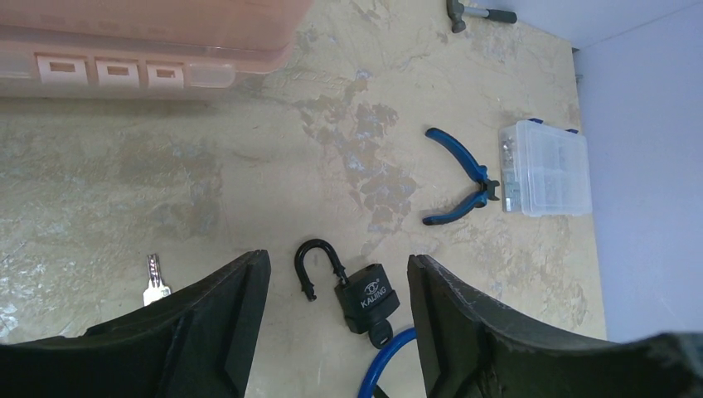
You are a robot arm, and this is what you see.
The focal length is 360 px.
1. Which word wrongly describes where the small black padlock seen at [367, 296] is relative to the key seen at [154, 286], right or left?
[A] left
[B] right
[A]
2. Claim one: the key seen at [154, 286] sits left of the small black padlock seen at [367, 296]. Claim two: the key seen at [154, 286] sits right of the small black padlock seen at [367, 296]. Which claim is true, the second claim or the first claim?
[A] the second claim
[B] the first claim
[B]
